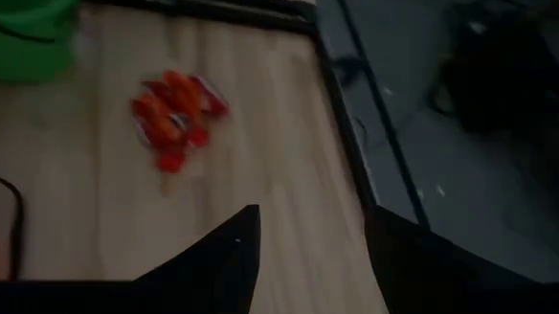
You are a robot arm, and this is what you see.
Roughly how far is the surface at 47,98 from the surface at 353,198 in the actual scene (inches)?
18.4 inches.
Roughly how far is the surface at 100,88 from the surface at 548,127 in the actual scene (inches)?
124.0 inches.
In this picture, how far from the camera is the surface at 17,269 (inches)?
12.6 inches.
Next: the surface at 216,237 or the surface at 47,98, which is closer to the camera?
The surface at 216,237.
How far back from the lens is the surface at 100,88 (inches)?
17.3 inches.
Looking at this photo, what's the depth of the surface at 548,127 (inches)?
95.9 inches.
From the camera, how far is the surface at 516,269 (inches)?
70.9 inches.
